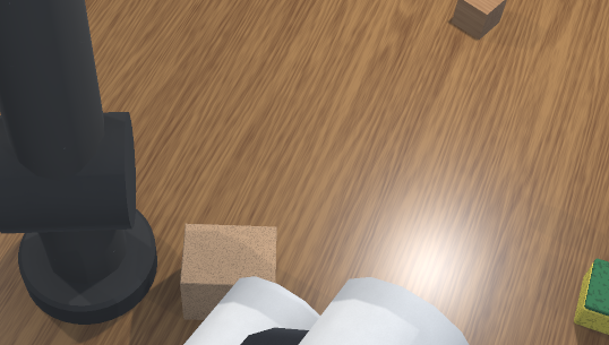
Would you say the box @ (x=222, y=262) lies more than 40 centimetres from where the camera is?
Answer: yep
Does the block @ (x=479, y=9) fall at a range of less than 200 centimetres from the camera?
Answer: yep
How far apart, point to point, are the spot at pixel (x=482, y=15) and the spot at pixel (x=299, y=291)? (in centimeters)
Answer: ~40.9 centimetres
